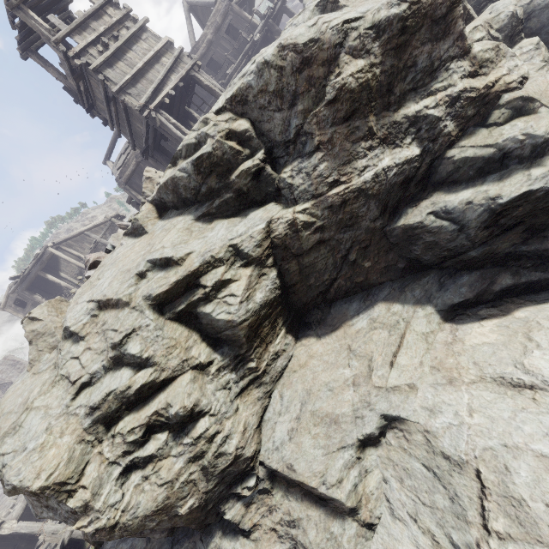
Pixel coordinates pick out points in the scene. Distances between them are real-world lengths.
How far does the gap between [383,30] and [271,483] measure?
7.10 m

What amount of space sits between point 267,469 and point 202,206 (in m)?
4.79

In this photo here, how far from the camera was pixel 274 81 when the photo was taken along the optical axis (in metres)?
4.45

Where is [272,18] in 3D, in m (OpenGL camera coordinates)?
(-0.14, 16.32, -17.50)

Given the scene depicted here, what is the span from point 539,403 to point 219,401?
4.11 metres

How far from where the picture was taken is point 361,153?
14.0 feet

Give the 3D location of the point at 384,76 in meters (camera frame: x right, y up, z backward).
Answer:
(1.62, 2.90, -4.02)

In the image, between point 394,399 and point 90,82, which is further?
point 90,82

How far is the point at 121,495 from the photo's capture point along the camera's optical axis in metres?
4.07

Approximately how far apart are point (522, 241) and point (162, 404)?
6.03 m

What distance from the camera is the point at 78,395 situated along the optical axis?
4418mm

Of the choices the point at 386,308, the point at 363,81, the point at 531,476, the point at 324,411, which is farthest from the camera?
the point at 386,308

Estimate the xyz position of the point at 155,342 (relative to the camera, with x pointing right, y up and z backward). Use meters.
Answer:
(-1.86, -1.07, -4.30)

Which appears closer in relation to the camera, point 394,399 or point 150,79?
point 394,399

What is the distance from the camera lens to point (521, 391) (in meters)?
3.25

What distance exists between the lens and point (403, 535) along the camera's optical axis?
3.44m

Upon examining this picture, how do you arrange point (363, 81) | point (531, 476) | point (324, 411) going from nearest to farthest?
1. point (531, 476)
2. point (363, 81)
3. point (324, 411)

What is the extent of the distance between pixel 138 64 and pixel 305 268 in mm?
12147

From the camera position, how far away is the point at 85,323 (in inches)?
187

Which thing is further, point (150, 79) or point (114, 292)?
point (150, 79)

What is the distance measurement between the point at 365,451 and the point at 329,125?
197 inches

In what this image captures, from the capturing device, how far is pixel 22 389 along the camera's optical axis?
473 cm

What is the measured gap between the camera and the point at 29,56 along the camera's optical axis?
1216cm
